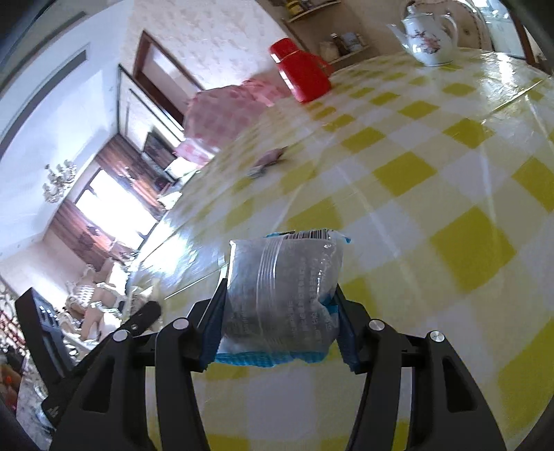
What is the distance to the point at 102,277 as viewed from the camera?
10.808ft

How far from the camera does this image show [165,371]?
48mm

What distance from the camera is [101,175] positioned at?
360.3 centimetres

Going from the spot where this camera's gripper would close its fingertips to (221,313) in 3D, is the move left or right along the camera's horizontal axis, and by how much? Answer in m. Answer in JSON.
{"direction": "left", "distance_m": 0.028}

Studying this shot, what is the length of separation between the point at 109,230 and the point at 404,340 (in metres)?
5.603

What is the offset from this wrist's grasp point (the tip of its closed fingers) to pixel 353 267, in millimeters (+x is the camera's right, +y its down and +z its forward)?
(59, -6, 33)

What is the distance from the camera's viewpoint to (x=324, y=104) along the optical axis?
492mm

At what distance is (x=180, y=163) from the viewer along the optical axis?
3317mm

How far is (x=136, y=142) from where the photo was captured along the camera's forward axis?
3.591 metres

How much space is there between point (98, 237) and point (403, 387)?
222.69 inches

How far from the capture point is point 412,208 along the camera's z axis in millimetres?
158

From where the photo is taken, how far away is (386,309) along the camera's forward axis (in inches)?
4.89

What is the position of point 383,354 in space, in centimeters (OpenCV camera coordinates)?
(3.5, 4.2, 5.7)

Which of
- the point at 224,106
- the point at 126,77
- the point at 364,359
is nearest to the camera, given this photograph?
the point at 364,359

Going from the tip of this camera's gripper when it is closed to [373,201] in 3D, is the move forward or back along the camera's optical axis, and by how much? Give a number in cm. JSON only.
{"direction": "forward", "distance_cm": 6.2}

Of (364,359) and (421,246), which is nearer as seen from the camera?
(364,359)

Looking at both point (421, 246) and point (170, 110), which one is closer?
point (421, 246)

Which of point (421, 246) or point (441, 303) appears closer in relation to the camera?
point (441, 303)

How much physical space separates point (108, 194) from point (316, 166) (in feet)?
17.797

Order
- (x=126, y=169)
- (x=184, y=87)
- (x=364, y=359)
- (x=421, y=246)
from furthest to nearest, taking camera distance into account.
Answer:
(x=126, y=169), (x=184, y=87), (x=421, y=246), (x=364, y=359)

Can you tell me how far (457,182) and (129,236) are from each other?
18.393 feet

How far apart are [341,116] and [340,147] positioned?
5.16 inches

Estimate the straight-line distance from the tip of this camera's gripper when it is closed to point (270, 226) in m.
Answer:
0.147

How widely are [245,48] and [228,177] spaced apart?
3.777 feet

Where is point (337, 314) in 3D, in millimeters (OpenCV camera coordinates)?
(26, 38, 88)

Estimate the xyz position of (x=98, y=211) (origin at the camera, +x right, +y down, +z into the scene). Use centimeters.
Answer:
(-423.1, -43.9, 366.5)

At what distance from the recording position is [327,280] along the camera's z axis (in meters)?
0.093
